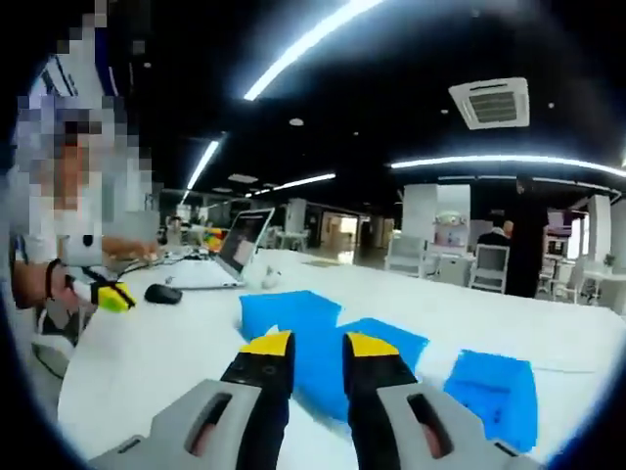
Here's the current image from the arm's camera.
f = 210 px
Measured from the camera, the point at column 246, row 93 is 204.3 cm away.
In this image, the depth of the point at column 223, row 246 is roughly 84.8 cm.
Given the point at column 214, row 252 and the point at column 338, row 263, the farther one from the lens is the point at column 338, row 263.
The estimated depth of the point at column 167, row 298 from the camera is 35.6 cm.
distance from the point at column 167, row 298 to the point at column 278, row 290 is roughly 33.4 cm
